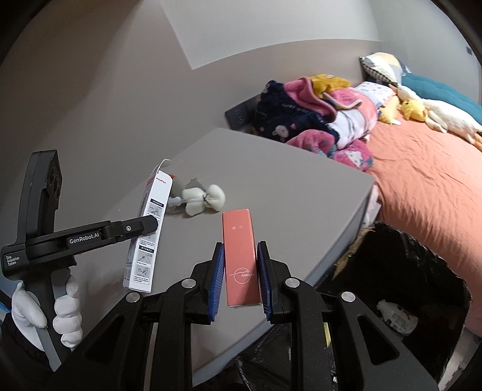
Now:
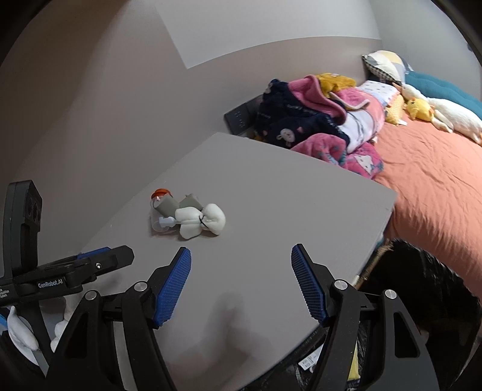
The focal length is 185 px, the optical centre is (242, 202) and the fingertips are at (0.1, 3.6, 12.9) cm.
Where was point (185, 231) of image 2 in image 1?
[190, 208]
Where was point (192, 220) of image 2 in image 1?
[196, 199]
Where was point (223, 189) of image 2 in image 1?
[223, 174]
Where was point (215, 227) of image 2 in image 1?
[217, 204]
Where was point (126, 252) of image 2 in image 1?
[151, 220]
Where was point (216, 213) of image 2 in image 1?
[218, 192]
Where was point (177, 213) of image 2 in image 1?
[184, 193]
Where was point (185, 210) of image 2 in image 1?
[191, 190]
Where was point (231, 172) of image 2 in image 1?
[231, 161]
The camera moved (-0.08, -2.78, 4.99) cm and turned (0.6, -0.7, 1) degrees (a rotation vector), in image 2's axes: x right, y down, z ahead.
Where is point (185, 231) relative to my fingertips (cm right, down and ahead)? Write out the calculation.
Match in image 1: (190, 208)
Lens distortion: small
Without the rotation = (190, 208) rotated by (-0.6, 0.7, -1) degrees = (193, 211)
Disparity in y = 211 - 231 = -20 px
Pixels from centre = 211 - 202 = 9 px
Depth = (focal length × move down - pixels from centre × move ahead) / disparity = (185 × (-2.78) - 9 × 4.99) / (-20) = (-514.3 - 44.91) / (-20) = -559.21 / (-20) = 28.0 cm
Right of the camera ≈ -8.9 cm
Down from the camera ≈ 4.5 cm
From the fingertips = (right, down, depth) - fingertips = (-8.9, 4.5, 28.0) - (0.1, 3.6, 12.9) = (-9.0, 0.9, 15.1) cm
Would the fingertips close on that exact spot? no
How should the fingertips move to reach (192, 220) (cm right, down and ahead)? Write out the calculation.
Match in image 1: (196, 199)
Lens distortion: too large to triangulate
Depth by eye ≈ 26.4 cm
Right of the camera ≈ -7.3 cm
Down from the camera ≈ 2.7 cm
From the fingertips = (right, down, depth) - fingertips = (-7.3, 2.7, 26.4) - (0.1, 3.6, 12.9) = (-7.4, -0.9, 13.5) cm
Would the fingertips close on that exact spot? no
